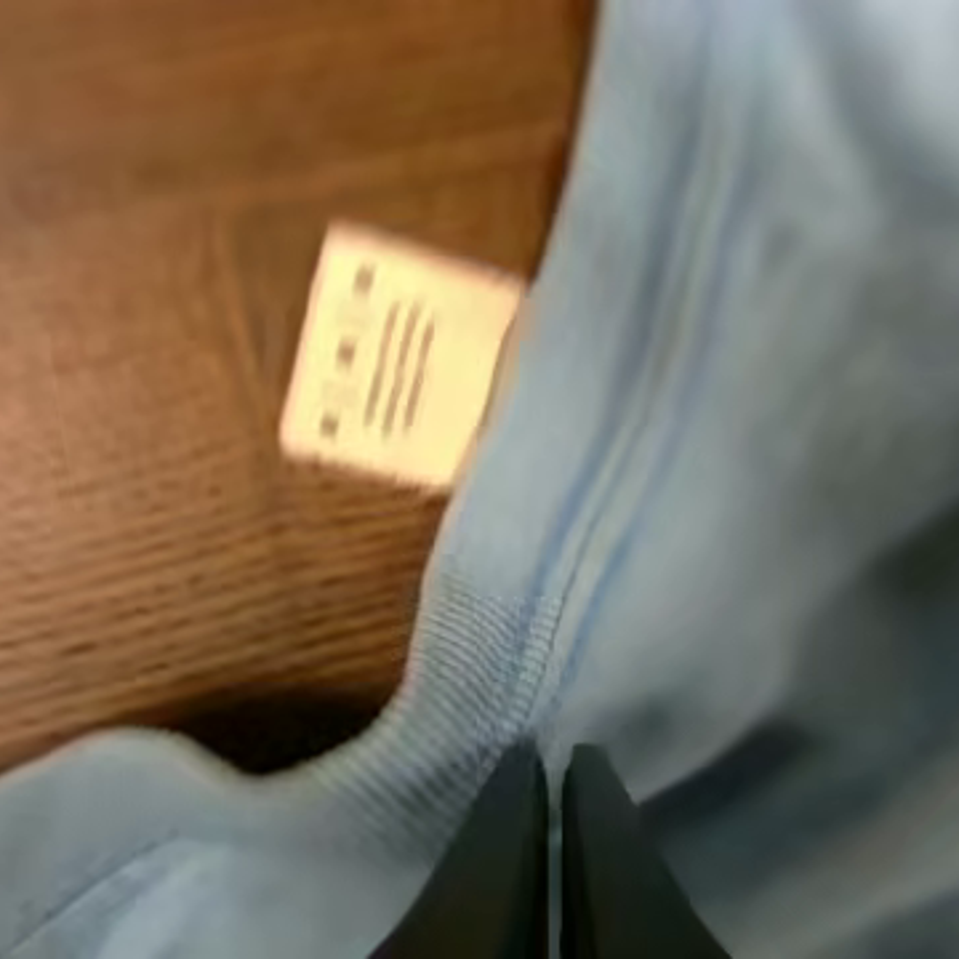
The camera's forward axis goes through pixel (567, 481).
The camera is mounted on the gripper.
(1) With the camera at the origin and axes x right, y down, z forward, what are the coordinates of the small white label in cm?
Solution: [-1.8, -2.0, 10.3]
